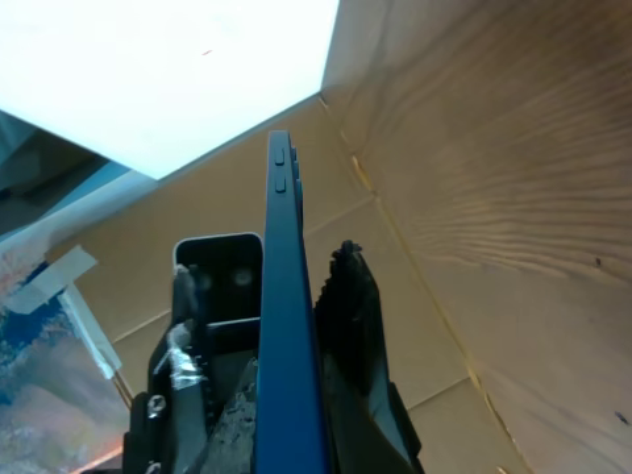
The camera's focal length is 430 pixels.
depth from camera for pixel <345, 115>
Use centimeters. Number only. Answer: 71.6
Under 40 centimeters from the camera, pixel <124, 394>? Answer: No.
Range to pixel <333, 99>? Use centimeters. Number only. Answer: 73.7
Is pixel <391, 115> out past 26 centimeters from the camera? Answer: Yes.
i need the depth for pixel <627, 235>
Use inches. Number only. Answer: 10.9
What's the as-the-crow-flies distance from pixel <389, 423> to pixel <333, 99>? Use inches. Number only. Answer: 27.4
